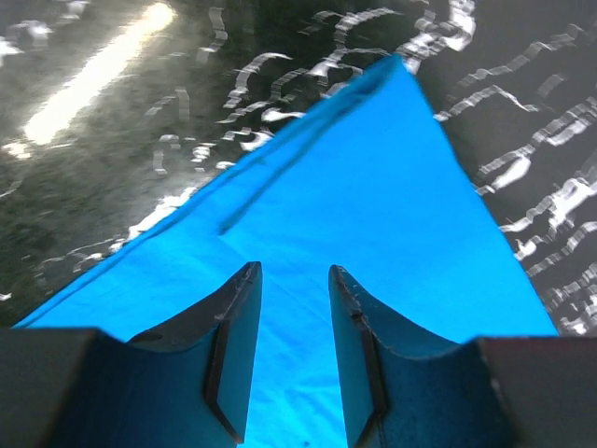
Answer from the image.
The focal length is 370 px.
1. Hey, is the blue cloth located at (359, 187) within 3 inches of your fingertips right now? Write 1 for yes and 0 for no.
0
